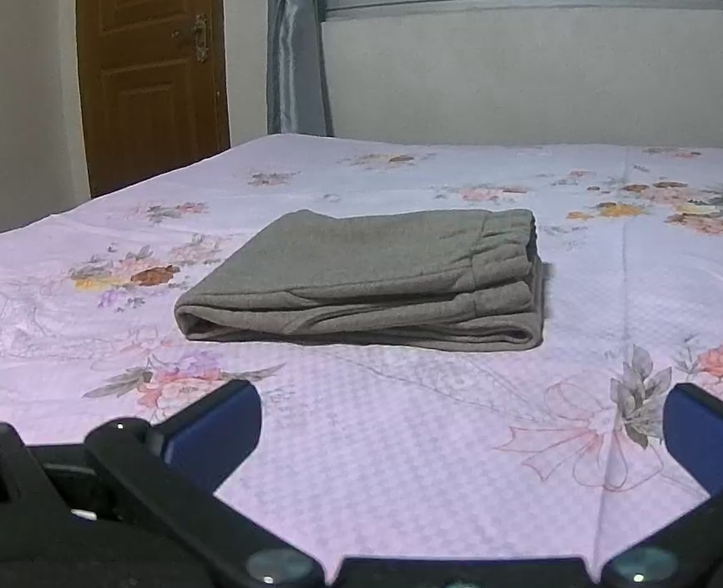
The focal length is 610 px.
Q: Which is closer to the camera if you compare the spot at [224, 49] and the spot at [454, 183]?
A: spot at [454, 183]
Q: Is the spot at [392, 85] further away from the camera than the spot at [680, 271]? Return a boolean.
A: True
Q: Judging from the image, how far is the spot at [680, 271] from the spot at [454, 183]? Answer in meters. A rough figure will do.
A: 0.5
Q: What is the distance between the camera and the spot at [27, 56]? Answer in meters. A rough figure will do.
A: 2.4
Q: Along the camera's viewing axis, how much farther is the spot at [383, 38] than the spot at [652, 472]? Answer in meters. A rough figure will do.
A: 1.7
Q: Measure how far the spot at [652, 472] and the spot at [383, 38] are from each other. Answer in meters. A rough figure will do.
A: 1.9
